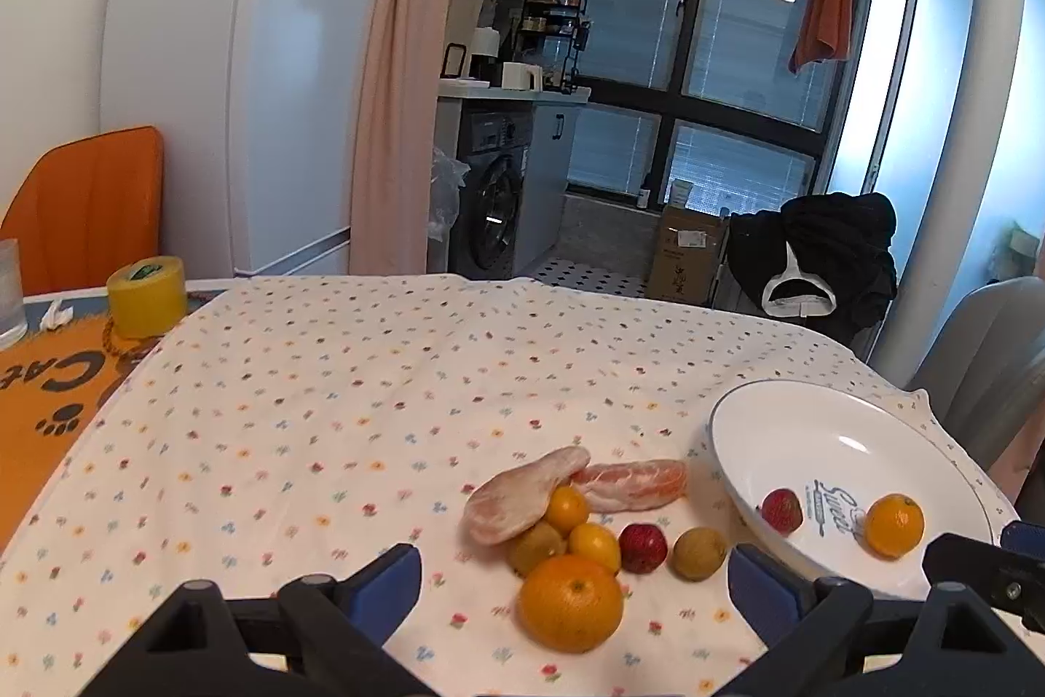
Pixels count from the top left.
Jaw opening for the red berry at x=641, y=542? A rough figure will do. Approx. 2 cm
Say which is more distant from the camera: the yellow tape roll at x=147, y=292 or the red berry at x=641, y=542. The yellow tape roll
